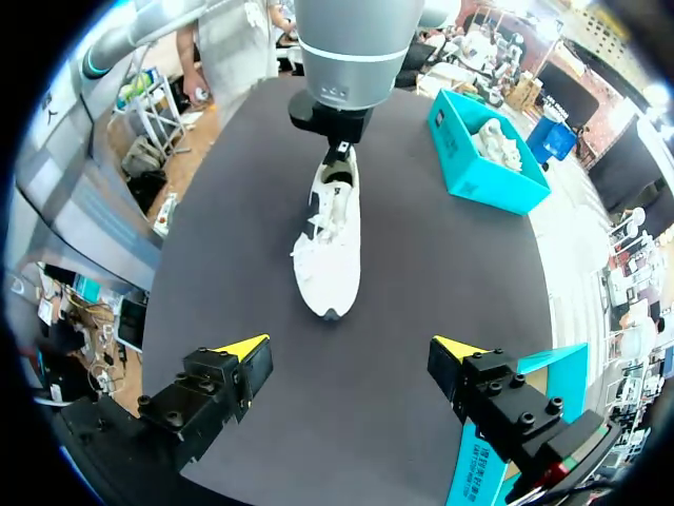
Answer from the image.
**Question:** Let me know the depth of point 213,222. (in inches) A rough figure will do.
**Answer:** It's 15 in away.

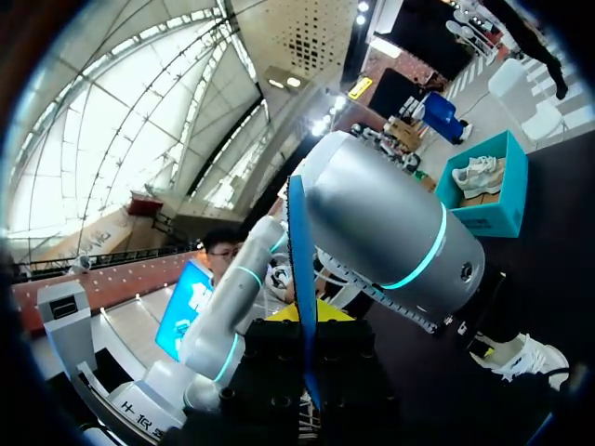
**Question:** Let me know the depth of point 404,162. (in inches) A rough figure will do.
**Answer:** It's 154 in away.

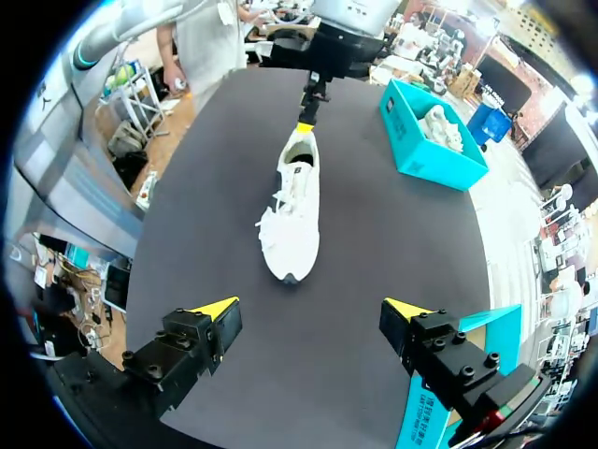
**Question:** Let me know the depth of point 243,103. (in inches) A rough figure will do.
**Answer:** It's 21 in away.

